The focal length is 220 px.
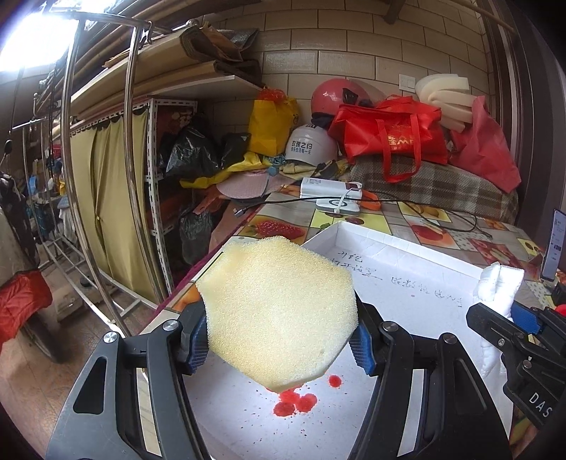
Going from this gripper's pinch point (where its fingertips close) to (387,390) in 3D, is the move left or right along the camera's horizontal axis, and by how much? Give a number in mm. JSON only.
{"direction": "right", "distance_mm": 31}

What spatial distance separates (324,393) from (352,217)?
1.219 ft

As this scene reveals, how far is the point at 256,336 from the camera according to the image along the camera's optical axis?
7.2 centimetres

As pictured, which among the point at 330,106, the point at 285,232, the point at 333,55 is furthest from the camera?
the point at 333,55

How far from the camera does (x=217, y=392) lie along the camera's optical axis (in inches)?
4.73

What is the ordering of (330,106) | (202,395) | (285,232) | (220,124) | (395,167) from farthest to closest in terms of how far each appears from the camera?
(220,124), (330,106), (395,167), (285,232), (202,395)

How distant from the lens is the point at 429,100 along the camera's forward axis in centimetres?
55.0

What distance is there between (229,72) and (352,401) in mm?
800

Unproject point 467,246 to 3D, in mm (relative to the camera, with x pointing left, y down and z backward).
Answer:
(-394, 31, -331)

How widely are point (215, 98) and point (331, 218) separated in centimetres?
87.4

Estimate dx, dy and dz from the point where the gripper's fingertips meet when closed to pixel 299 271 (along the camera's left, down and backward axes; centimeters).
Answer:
(-0.8, -1.8, 4.0)

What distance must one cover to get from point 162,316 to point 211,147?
753 millimetres

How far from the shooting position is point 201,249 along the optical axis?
2.959 feet

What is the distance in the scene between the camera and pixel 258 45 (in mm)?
806

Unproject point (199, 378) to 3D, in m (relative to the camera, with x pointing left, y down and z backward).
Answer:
(0.060, 0.110, -0.128)

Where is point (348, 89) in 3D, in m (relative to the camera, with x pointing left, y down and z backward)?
(-0.248, -0.514, -0.640)

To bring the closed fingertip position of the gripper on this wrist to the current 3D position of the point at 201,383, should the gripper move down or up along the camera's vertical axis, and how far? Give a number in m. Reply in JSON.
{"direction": "down", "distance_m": 0.077}

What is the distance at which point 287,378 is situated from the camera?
6.2 centimetres

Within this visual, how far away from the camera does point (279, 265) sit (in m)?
0.09

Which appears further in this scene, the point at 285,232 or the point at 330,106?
the point at 330,106

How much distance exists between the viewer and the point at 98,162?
0.81 metres

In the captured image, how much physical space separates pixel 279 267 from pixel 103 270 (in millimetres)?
1524

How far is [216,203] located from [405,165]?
0.70 m

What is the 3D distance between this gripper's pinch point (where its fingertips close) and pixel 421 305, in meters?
0.19

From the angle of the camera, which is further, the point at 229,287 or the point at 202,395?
the point at 202,395

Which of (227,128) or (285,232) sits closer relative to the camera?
(285,232)

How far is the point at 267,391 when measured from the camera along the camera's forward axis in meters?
0.13
